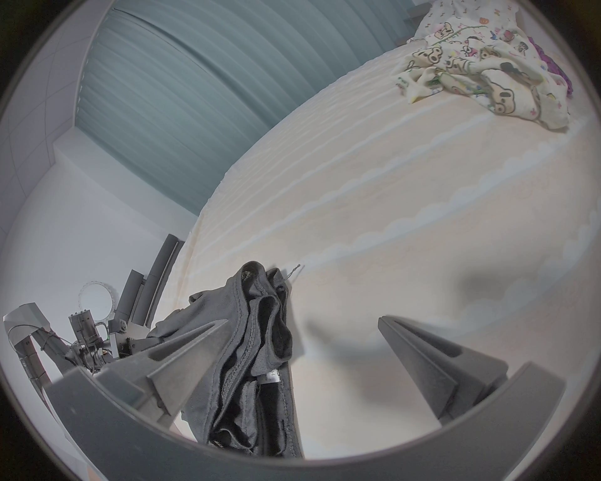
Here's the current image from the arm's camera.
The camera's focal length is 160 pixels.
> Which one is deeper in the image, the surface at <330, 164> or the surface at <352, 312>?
Farther: the surface at <330, 164>
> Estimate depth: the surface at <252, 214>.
The depth is 31.7 cm.
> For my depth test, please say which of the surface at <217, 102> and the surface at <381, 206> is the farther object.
Farther: the surface at <217, 102>
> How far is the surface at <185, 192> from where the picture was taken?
The depth is 181.4 cm.
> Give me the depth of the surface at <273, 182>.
33.6 cm, roughly.
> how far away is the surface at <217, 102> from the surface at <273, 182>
About 142.2 cm, straight-line.
